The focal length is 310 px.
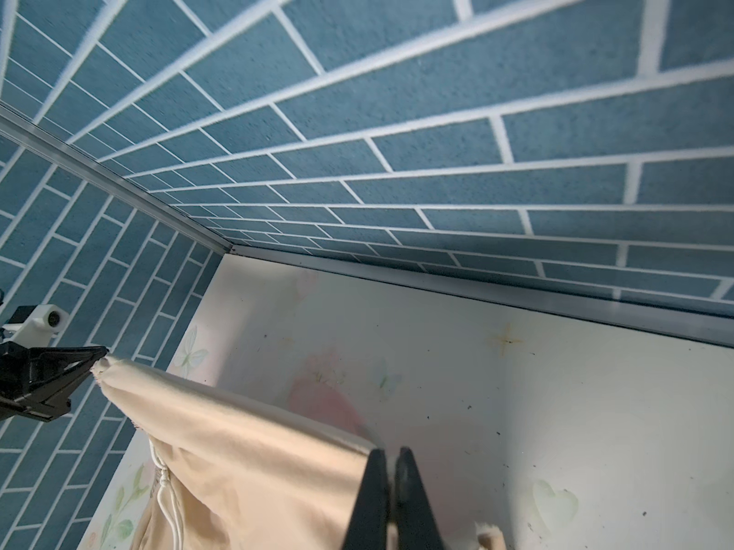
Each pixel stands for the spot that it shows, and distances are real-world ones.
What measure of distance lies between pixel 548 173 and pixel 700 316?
0.197 meters

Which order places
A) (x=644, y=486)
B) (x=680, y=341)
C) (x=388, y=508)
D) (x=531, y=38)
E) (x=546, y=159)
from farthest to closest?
1. (x=680, y=341)
2. (x=644, y=486)
3. (x=546, y=159)
4. (x=531, y=38)
5. (x=388, y=508)

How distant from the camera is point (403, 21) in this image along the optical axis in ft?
0.462

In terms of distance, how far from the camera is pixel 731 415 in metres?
0.203

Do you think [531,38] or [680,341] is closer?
[531,38]

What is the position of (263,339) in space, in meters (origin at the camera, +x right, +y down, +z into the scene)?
(-0.172, 0.104, 0.533)

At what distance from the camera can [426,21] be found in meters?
0.136

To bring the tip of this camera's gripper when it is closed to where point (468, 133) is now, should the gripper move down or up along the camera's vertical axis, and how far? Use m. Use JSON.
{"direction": "up", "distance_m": 0.131}

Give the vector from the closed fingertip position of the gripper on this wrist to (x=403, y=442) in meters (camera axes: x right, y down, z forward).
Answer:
(0.036, 0.117, 0.238)

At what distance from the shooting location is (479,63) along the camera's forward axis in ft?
0.463

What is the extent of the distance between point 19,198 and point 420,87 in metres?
0.690

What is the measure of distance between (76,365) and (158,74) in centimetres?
35.6

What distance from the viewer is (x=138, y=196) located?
2.085ft

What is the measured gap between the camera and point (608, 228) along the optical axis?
0.645ft

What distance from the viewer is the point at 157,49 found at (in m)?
0.232

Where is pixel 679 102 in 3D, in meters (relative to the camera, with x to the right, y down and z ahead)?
(0.126, -0.066, 0.119)

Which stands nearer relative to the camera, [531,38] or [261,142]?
[531,38]

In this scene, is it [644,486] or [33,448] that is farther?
[33,448]

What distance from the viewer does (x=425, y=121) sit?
0.186m

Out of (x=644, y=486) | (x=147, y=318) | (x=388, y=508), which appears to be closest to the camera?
(x=388, y=508)

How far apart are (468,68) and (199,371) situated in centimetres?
63.4

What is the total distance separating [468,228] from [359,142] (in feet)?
0.382

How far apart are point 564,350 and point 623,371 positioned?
1.81 inches

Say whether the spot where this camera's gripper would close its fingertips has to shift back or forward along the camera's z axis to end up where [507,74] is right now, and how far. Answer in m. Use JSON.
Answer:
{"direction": "forward", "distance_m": 0.047}

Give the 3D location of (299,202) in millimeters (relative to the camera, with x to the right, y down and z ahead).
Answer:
(-76, -77, 367)

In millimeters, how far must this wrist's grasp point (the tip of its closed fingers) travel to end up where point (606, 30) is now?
161

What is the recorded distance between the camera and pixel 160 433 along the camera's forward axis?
30.0cm
